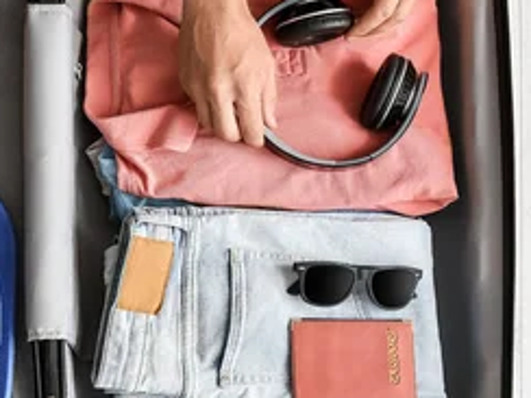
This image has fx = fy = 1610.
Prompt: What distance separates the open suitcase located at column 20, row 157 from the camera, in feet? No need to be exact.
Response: 6

